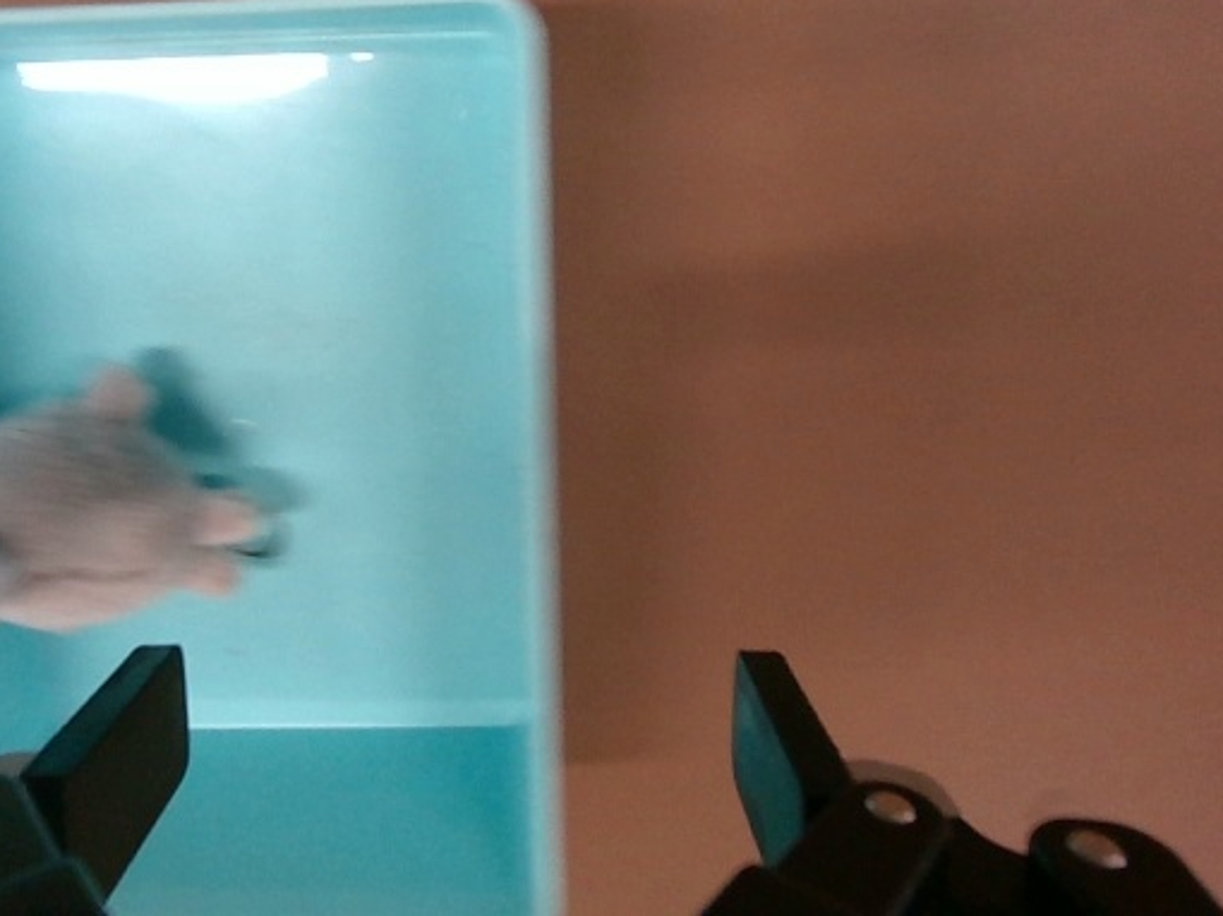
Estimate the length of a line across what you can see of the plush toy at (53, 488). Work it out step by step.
Actual span ≈ 8.1 cm
Endpoints: (35, 408), (86, 625)
Span in pixels = √((86 - 35)² + (625 - 408)²) = 223 px
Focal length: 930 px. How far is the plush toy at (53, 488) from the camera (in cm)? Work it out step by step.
Depth = focal length · actual span / span in pixels = 930 · 8.1 / 223 = 33.8 cm
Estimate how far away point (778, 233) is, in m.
0.35
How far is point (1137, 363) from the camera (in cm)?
36.1
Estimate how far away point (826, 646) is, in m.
0.41
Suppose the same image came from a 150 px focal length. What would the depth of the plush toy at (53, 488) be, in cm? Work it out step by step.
Depth = focal length · actual span / span in pixels = 150 · 8.1 / 223 = 5.4 cm
